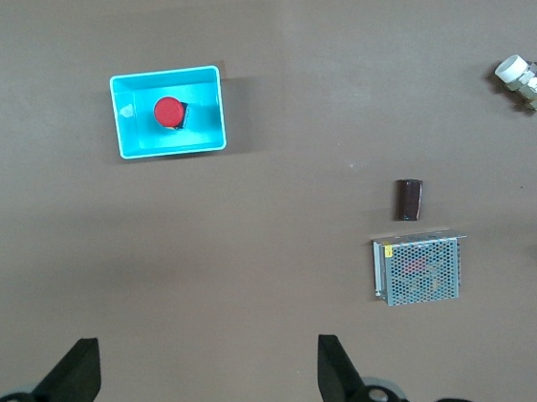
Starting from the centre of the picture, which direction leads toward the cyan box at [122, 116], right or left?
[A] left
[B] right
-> [A] left
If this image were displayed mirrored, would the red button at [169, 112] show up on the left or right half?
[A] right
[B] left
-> [A] right
